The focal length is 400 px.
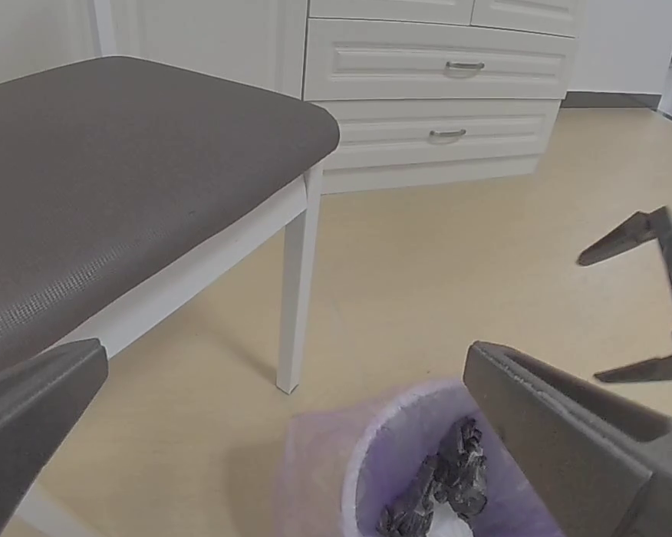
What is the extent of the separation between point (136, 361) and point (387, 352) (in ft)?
1.344

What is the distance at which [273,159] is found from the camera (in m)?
0.259

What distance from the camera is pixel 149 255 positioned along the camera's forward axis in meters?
0.189

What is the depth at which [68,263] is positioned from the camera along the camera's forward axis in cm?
16.3

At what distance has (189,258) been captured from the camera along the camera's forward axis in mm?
255

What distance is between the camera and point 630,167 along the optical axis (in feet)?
4.444

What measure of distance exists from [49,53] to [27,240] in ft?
2.196

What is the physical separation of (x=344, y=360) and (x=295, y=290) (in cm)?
25.6

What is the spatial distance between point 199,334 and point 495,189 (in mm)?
903

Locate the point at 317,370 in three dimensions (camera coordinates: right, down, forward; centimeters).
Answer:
(-2.8, 16.4, 65.0)

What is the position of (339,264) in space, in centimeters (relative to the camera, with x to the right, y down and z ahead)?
(0.7, -0.8, 83.8)

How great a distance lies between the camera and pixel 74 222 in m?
0.183

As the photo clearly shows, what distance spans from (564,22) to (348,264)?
0.855 metres

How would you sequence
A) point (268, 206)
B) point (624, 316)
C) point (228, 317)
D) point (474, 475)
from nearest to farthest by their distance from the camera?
point (268, 206) < point (474, 475) < point (228, 317) < point (624, 316)

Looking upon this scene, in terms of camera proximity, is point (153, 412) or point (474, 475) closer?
point (474, 475)

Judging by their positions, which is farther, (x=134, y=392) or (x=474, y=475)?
(x=134, y=392)

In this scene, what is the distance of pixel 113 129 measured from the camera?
0.261 meters

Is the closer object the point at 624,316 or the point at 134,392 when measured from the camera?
the point at 134,392

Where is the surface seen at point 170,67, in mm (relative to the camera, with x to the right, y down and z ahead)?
(-187, -221, 383)

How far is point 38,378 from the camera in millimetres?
72

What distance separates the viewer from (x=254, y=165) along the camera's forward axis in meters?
0.248

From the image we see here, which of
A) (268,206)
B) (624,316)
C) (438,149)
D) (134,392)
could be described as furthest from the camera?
(438,149)

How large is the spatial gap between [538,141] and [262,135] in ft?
3.648
